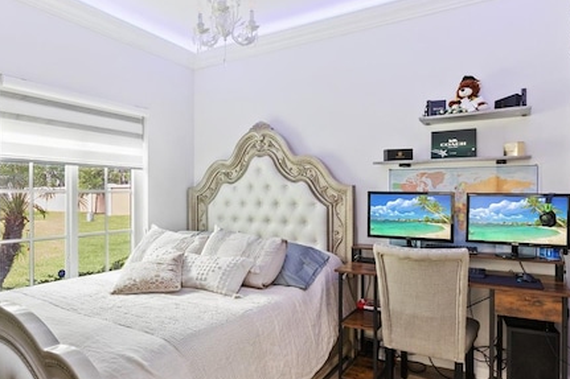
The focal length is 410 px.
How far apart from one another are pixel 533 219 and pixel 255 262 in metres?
1.72

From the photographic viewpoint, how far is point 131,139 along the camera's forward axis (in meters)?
3.43

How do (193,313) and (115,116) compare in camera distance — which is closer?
(193,313)

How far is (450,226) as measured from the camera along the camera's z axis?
9.40 ft

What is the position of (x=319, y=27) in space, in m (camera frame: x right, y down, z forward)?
(0.26, -1.32, 3.43)

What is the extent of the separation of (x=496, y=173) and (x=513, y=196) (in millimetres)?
266

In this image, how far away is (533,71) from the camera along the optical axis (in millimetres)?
2814

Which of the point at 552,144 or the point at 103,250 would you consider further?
the point at 103,250

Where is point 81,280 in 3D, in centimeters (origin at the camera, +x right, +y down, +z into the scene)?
(-142, 64, 271)

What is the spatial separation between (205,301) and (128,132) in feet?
5.92

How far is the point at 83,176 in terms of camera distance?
3117 mm

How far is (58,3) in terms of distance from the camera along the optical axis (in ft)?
9.08

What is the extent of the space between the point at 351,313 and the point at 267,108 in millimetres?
1895

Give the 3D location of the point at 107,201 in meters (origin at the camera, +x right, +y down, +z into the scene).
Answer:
(-1.50, 0.10, 3.32)

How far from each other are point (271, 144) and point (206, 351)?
2.13 meters

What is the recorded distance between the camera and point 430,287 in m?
2.33

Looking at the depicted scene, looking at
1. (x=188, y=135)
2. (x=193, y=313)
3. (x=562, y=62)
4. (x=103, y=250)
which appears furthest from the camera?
(x=188, y=135)

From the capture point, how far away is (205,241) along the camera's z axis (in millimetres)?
3118

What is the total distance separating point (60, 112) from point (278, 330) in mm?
2156

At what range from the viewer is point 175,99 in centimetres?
389

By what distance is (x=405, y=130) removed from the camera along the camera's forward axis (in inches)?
125

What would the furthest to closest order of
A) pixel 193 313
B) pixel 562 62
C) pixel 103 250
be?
pixel 103 250 → pixel 562 62 → pixel 193 313

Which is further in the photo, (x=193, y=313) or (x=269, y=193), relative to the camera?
(x=269, y=193)
